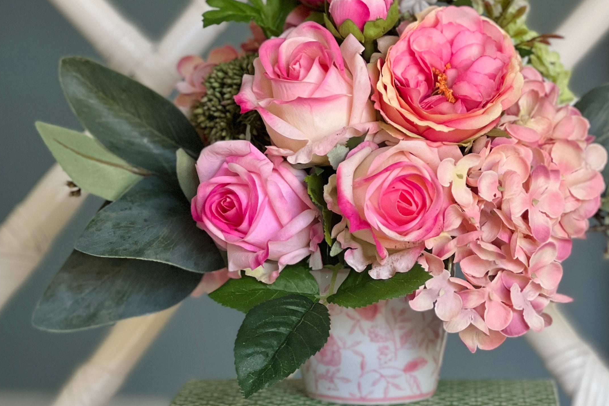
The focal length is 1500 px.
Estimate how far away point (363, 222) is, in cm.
68.1
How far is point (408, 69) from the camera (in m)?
0.691
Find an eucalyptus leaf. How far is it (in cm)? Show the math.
Pixel: (109, 292)
Edge pixels: (37, 304), (197, 276)
Apparent span = √((197 − 37)² + (304 − 276)²) = 162 px
True span ≈ 8.2 cm
Depth = focal length × true span ÷ apparent span = 1500 × 8.2 ÷ 162 = 75.9 cm
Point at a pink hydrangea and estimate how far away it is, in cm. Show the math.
Pixel: (516, 218)
Edge pixels: (469, 346), (556, 89)
Apparent span = √((556 − 469)² + (346 − 89)²) = 271 px
True span ≈ 12.8 cm
Depth = focal length × true span ÷ apparent span = 1500 × 12.8 ÷ 271 = 70.8 cm
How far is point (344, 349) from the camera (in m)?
0.758
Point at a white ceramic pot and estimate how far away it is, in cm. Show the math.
Pixel: (377, 356)
Edge pixels: (302, 376), (444, 337)
Apparent span = √((444 − 302)² + (376 − 337)²) = 147 px
True span ≈ 7.4 cm
Depth = focal length × true span ÷ apparent span = 1500 × 7.4 ÷ 147 = 75.5 cm
